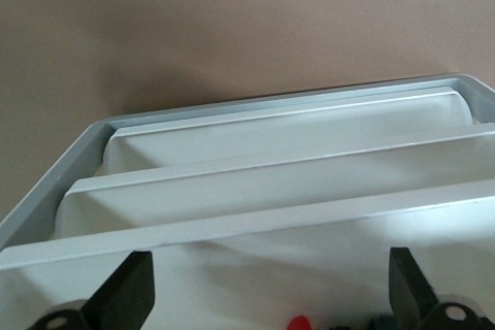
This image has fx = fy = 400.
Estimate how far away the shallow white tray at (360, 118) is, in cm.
28.2
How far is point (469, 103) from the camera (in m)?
0.284
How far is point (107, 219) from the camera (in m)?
0.225
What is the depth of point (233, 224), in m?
0.161
